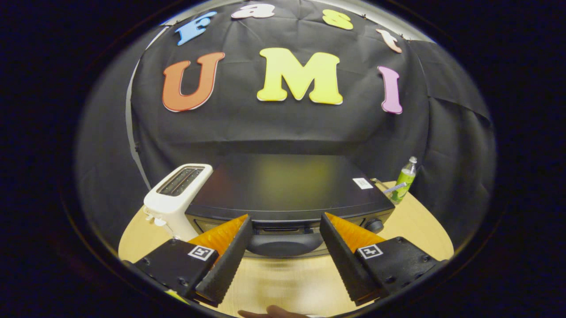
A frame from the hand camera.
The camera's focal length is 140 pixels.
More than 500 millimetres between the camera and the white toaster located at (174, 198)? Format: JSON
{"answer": false}
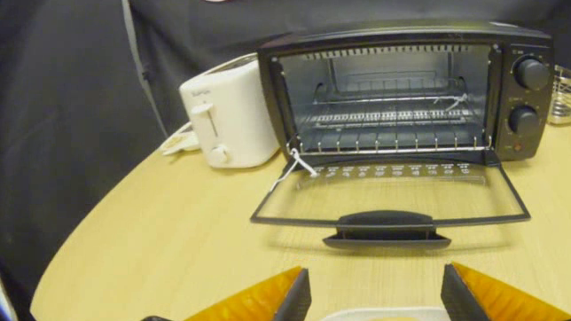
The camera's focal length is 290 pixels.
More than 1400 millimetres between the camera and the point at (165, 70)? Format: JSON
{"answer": false}
